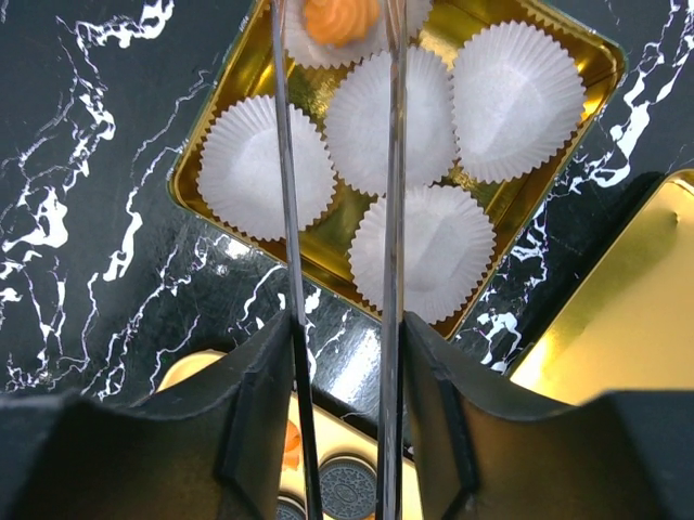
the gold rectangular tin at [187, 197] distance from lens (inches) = 9
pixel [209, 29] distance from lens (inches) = 10
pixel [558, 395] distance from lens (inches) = 11
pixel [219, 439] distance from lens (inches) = 3
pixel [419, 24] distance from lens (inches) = 8
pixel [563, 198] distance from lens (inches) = 10
